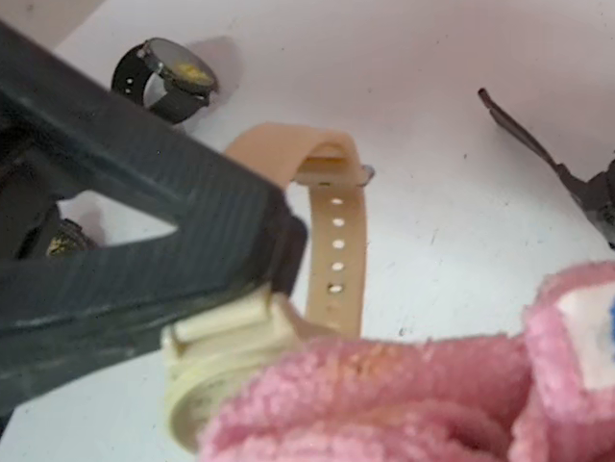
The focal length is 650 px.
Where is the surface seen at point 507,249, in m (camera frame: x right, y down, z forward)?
(0.082, 0.007, 0.254)

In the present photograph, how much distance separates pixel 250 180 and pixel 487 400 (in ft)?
0.169

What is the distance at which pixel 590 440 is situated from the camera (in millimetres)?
73

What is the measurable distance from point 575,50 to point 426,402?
0.744 feet

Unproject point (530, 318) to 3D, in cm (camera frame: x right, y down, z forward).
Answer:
(2.8, 1.0, 7.8)

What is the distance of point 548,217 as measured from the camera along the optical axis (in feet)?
0.808

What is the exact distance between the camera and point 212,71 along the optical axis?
16.24 inches

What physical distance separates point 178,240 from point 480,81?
0.217 meters

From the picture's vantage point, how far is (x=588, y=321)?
7.3cm

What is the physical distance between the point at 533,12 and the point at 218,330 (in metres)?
0.238

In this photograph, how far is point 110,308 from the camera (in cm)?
10.2

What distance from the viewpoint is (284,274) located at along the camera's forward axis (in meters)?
0.109

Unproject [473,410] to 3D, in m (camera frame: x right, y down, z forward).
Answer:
(0.021, 0.021, 0.080)

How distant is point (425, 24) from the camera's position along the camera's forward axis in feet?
1.056

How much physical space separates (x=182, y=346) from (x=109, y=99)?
42mm

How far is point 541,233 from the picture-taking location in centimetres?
24.6

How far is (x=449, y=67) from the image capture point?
0.994 feet
